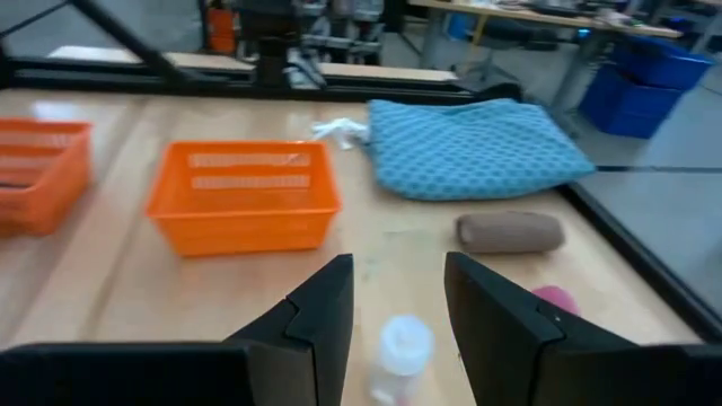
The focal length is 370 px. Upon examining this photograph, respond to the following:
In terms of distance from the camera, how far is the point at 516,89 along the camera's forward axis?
636 mm

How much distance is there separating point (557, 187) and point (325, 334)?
48.7 cm

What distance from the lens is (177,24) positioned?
280.8cm

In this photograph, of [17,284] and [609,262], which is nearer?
[17,284]

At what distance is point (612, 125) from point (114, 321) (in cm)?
330.5

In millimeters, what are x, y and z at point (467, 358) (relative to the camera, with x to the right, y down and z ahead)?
(26, 36, 88)

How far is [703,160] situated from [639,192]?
3.344ft

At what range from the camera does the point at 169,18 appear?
295.2 centimetres

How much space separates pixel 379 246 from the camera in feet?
1.154

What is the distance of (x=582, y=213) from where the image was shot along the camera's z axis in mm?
436

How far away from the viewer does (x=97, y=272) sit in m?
0.288

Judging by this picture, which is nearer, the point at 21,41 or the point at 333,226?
the point at 333,226

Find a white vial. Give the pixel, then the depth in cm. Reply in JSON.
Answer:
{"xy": [403, 345], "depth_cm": 21.1}

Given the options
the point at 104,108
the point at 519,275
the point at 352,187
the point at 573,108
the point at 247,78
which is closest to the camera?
the point at 519,275

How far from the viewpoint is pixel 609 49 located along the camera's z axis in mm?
2755

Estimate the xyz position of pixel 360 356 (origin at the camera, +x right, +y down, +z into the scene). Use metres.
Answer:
(-0.001, 0.108, 0.262)

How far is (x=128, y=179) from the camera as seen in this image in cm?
37.9

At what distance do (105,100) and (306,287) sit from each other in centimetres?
56.4
